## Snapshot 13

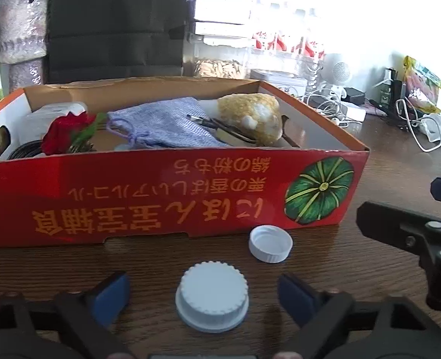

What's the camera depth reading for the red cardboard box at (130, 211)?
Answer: 169 mm
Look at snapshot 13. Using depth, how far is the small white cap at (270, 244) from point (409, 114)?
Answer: 701 mm
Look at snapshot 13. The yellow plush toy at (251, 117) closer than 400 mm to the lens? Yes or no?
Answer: yes
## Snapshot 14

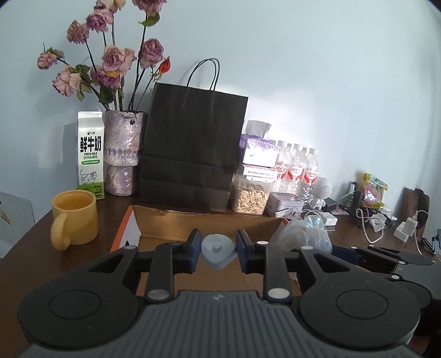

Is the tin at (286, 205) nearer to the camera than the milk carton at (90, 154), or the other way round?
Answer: the milk carton
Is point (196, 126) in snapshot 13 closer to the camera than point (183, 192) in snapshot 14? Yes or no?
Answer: yes
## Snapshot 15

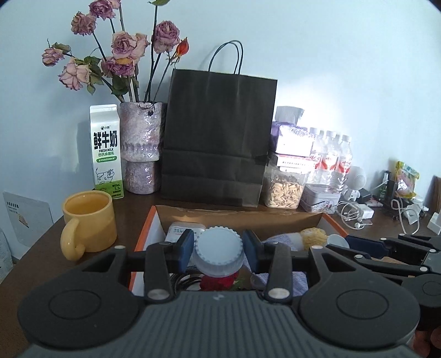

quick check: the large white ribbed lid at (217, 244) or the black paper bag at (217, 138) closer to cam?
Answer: the large white ribbed lid
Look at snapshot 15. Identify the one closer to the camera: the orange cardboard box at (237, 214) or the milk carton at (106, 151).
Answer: the orange cardboard box
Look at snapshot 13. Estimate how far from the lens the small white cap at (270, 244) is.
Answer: 191 mm
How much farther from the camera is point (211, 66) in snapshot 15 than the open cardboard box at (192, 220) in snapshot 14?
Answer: 102 mm
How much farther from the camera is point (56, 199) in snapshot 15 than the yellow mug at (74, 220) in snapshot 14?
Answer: 355 mm
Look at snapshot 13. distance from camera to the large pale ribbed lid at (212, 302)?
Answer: 135 mm
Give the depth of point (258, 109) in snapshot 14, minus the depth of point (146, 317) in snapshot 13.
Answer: 482 mm
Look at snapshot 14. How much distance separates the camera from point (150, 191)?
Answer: 553 mm
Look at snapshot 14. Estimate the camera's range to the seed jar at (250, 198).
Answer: 586 mm
